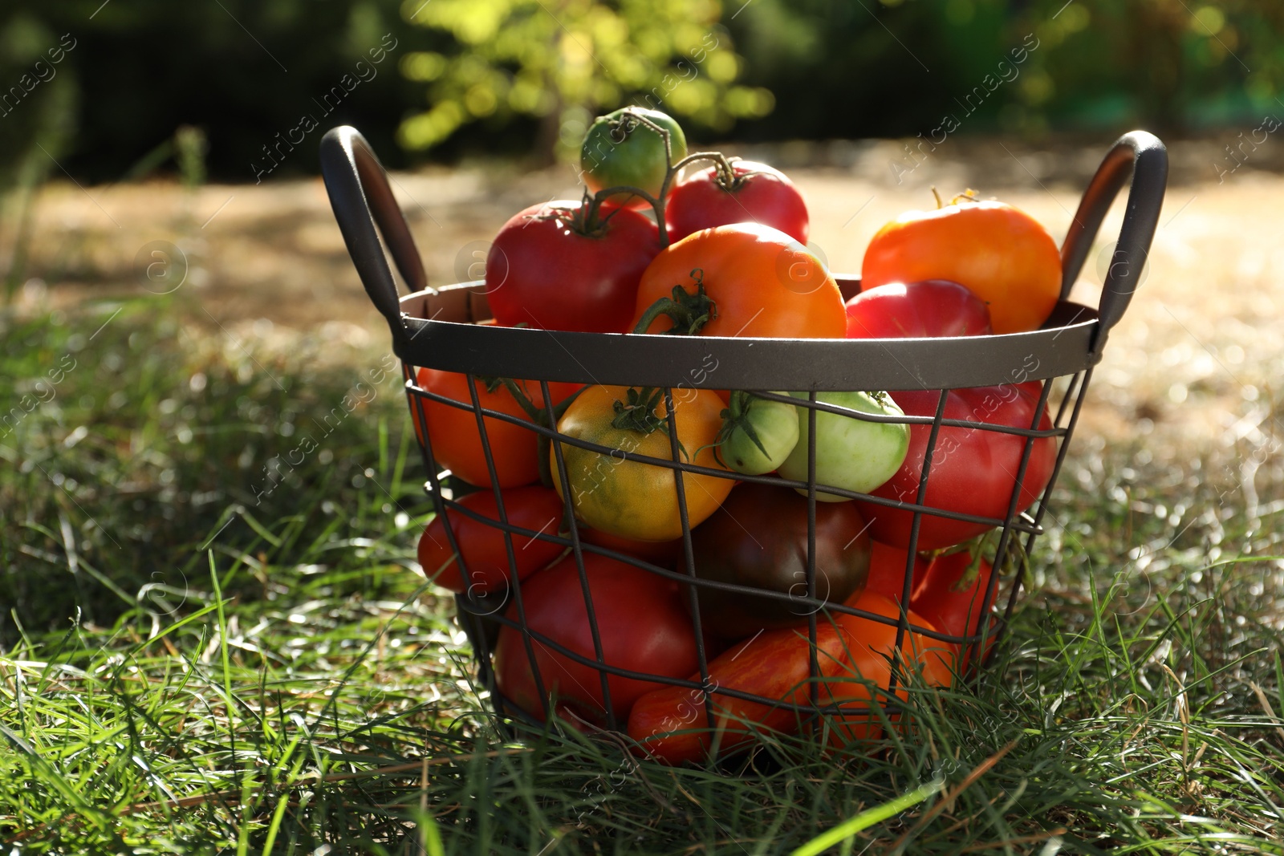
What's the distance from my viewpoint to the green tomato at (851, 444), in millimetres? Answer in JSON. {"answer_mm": 572}
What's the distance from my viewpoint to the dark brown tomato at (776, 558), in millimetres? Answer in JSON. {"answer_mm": 584}
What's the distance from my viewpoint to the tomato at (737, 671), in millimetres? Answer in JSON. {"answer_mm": 598}
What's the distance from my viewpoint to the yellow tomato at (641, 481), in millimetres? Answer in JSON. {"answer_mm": 571}
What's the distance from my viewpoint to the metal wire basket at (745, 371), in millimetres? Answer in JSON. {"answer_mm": 537}
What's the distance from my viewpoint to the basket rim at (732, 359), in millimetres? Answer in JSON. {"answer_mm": 536}
